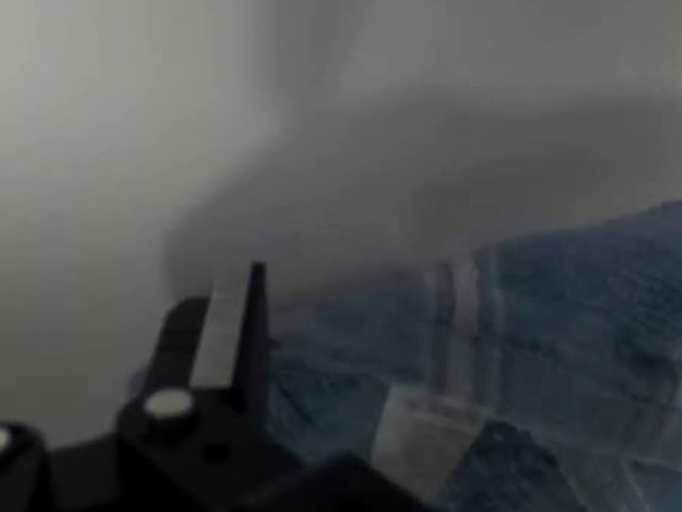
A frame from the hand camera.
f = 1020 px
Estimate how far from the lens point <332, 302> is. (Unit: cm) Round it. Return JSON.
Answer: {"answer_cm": 19}
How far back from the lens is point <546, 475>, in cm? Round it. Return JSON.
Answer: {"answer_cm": 21}
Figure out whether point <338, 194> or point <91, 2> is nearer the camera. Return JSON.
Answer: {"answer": "point <91, 2>"}
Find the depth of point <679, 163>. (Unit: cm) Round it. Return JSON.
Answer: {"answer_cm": 21}
